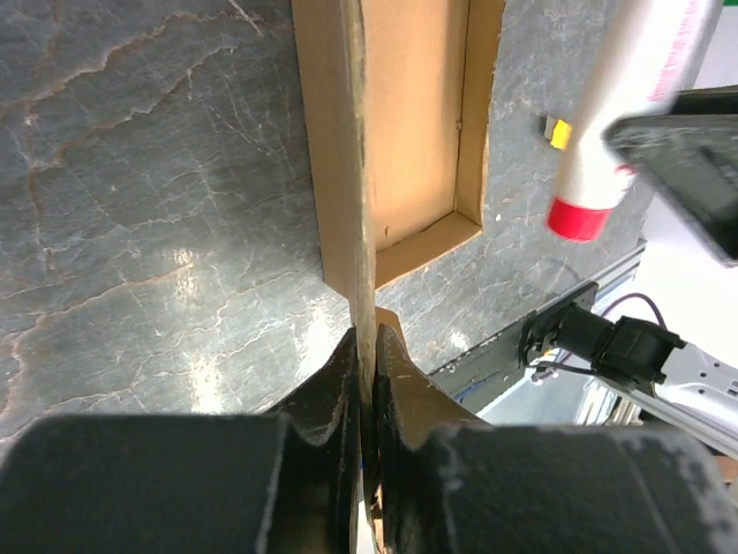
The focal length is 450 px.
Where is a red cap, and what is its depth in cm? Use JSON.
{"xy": [578, 224], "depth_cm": 21.9}
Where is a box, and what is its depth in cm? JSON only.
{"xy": [429, 52], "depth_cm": 27.4}
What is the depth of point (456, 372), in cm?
48.5
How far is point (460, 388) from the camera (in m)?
0.51
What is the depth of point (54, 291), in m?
0.19
